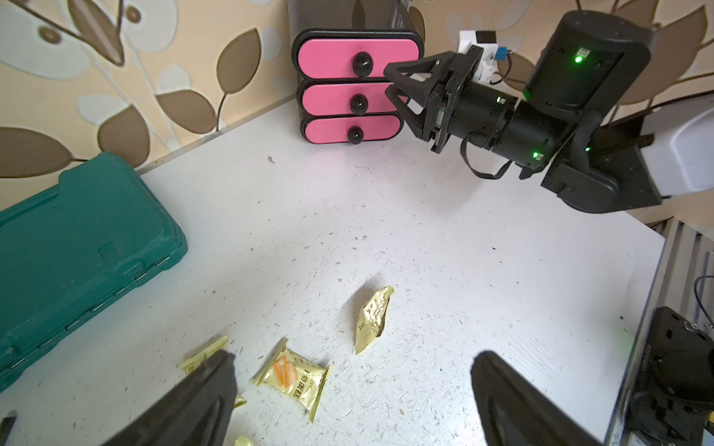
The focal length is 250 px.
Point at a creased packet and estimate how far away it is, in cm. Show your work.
Pixel: (373, 317)
Endpoints: (357, 316), (385, 323)
Size in pixels = sqrt((385 - 357)^2 + (323 - 316)^2) = 29 px
Real size ≈ 3.8 cm
Distance from the camera = focal length * real size / size in pixels = 250 * 3.8 / 29 = 32.8 cm
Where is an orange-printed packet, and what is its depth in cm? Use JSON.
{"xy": [292, 377], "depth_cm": 28.1}
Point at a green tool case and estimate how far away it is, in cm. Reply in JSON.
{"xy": [85, 247], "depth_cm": 29.2}
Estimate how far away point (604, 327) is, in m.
0.367
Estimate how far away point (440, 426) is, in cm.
28.9
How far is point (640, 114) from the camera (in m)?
0.204
